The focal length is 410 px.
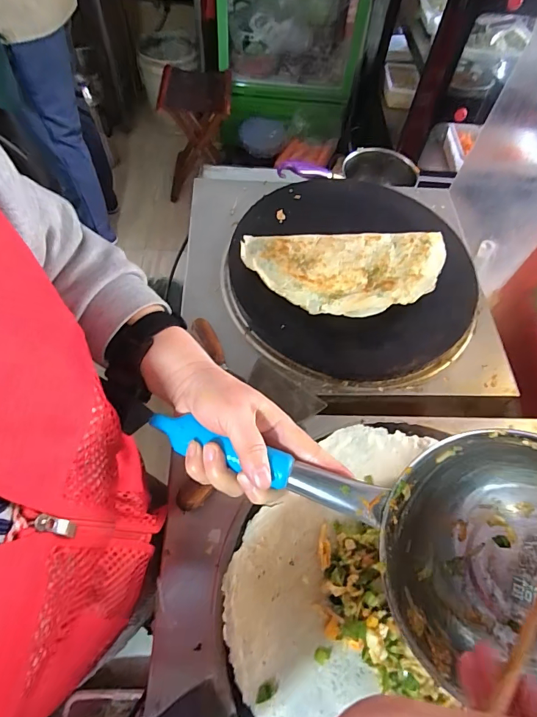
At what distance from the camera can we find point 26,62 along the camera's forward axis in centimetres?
107.0

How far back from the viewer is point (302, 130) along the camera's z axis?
1.80m

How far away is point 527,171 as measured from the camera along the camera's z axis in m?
1.24

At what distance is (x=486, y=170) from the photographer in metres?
1.28

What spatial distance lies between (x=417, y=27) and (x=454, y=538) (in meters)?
1.95

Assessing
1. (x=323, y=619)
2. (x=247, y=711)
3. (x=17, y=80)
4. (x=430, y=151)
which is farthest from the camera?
(x=430, y=151)

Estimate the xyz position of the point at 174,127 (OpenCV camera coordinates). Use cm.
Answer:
(-42.1, -103.6, 182.3)

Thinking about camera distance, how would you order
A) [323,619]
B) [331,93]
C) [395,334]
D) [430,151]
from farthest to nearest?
[331,93] > [430,151] > [395,334] > [323,619]

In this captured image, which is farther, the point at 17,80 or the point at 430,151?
the point at 430,151

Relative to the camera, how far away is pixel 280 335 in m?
0.58

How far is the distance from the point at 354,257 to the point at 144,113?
67.09 inches

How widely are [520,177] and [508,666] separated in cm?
144.0

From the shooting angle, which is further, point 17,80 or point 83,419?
point 17,80

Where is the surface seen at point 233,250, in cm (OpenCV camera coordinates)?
(-5.5, -17.0, 63.9)

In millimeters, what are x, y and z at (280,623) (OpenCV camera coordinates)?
(12, 258, 395)

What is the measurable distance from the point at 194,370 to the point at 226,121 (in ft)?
6.16

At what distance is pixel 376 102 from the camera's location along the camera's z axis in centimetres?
166.8

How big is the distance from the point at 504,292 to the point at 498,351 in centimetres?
16.0

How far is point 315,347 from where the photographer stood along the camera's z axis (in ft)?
1.87

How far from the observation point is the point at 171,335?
1.128 feet

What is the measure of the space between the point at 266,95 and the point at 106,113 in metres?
0.78

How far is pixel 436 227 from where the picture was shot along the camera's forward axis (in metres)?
0.68

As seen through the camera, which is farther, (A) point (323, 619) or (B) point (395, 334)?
(B) point (395, 334)
